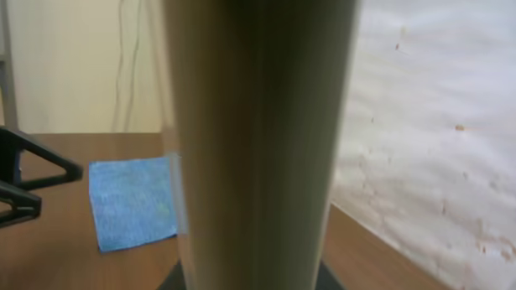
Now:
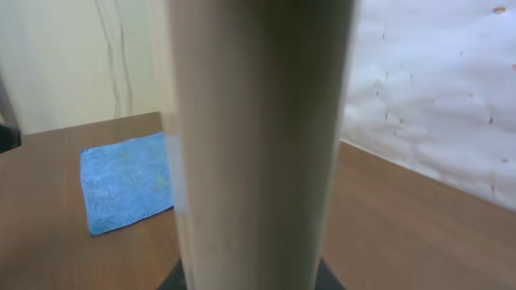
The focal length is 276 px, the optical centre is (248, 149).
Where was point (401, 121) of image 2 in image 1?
[375, 193]
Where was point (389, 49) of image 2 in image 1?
[375, 132]
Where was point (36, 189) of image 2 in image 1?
[47, 195]
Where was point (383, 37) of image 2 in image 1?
[372, 121]
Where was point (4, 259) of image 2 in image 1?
[21, 262]
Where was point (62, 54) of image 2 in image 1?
[75, 55]
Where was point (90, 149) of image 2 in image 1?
[97, 163]
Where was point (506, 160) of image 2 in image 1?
[450, 246]
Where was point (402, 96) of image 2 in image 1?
[379, 173]
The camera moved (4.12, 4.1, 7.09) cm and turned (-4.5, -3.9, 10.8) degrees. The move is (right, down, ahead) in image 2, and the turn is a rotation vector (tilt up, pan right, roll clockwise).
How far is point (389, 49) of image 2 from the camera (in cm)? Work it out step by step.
Same point in image 1: (375, 132)
Lens distortion: small
With the camera's turn undone = (375, 132) rotated by (4.5, 3.9, -10.8) degrees = (392, 83)
Shift in y = 83 − 49 = 34 px
Pixels from centre = 83 − 149 = -66 px
Depth = (focal length × move down − pixels from centre × move ahead) ÷ shift = (276 × 4.1 − (-66) × 7.09) ÷ 34 = (1131.6 − (-467.94)) ÷ 34 = 1599.54 ÷ 34 = 47.0 cm
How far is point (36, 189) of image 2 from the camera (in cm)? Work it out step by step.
Same point in image 1: (47, 195)
Lens distortion: small
With the camera's turn undone = (47, 195) rotated by (4.5, 3.9, -10.8) degrees = (86, 204)
Shift in x = 86 − 36 = 50 px
Pixels from centre = 86 − 248 = -162 px
Depth = (focal length × move right − pixels from centre × move ahead) ÷ shift = (276 × 4.12 − (-162) × 7.09) ÷ 50 = (1137.12 − (-1148.58)) ÷ 50 = 2285.7 ÷ 50 = 45.7 cm
